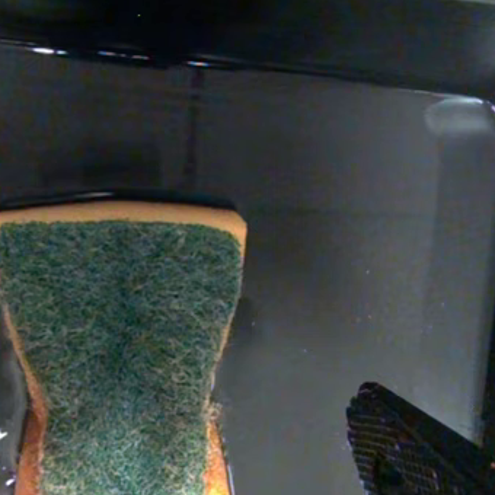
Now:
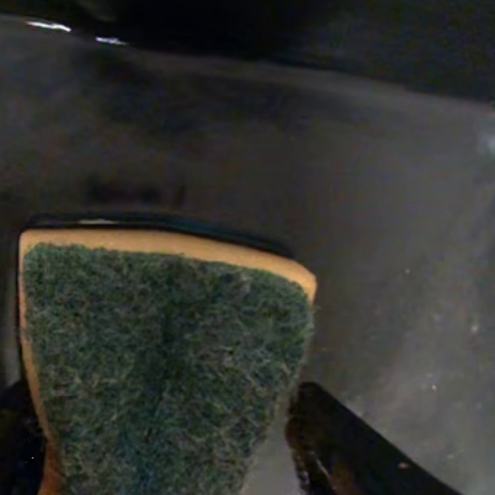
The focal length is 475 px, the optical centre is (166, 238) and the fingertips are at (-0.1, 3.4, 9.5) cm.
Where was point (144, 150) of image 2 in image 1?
[101, 136]
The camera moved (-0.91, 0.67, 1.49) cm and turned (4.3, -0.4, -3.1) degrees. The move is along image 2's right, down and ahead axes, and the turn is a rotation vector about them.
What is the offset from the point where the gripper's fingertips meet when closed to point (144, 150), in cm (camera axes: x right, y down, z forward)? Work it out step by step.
In image 1: (101, 136)
Lens distortion: small
Without the rotation = (101, 136) rotated by (-4.3, 0.4, 3.1) degrees = (110, 170)
Disparity in x = 110 − 144 = -34 px
Pixels from centre = 110 − 166 = -56 px
Depth = (focal length × move right − pixels from centre × move ahead) ÷ disparity = (475 × (-0.91) − (-56) × 1.49) ÷ (-34) = (-432.25 − (-83.44)) ÷ (-34) = -348.81 ÷ (-34) = 10.3 cm
Right of the camera = (x − centre x) × depth ÷ focal length = (144 − 166) × 10.3 ÷ 475 = -0.5 cm
Down from the camera = (y − centre y) × depth ÷ focal length = (150 − 238) × 10.3 ÷ 475 = -1.9 cm
Offset = (right, down, depth) − fingertips = (-0.5, -1.9, 10.3) − (-0.1, 3.4, 9.5) = (-0.4, -5.3, 0.8) cm
Between the fingers? no
